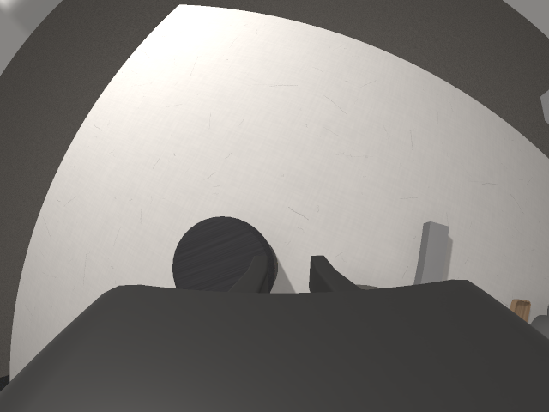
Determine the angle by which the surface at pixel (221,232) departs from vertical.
About 90 degrees
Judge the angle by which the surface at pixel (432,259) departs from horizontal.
About 0 degrees
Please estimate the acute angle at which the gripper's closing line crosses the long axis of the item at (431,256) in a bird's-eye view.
About 76 degrees
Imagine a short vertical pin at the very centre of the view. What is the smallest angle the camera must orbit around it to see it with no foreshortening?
About 77 degrees
